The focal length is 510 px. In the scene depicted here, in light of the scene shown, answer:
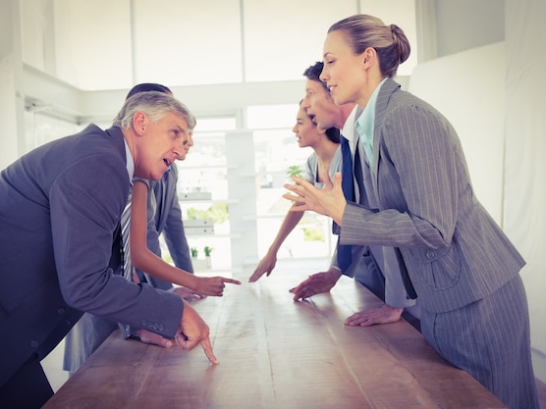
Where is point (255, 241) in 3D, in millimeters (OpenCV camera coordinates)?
(-200, 434, 5892)

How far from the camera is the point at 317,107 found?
236cm

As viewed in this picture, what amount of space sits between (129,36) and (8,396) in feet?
17.3

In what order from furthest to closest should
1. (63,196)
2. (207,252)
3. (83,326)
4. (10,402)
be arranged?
(207,252) > (83,326) > (10,402) > (63,196)

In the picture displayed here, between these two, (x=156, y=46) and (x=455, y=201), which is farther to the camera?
(x=156, y=46)

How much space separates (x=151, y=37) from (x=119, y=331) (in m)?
5.05

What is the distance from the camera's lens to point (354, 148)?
1.71 meters

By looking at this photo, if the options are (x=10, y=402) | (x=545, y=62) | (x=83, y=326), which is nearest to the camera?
(x=10, y=402)

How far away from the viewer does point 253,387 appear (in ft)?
3.59

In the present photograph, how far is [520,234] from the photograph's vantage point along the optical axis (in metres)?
3.35

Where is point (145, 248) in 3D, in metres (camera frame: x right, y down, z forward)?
(-0.45, 0.16, 1.80)

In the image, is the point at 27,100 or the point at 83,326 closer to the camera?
the point at 83,326

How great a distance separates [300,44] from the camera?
5.94 m

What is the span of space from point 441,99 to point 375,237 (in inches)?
169

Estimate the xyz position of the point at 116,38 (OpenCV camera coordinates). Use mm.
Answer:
(-1847, -1956, 5938)

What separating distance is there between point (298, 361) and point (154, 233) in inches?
45.0

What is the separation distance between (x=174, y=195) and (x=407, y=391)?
1700mm

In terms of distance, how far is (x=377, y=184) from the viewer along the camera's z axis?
1.35 m

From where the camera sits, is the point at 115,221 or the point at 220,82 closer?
the point at 115,221

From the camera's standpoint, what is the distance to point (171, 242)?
2.53 m

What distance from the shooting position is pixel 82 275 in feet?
3.76

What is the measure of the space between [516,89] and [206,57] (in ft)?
11.9

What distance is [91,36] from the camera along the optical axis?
588 centimetres
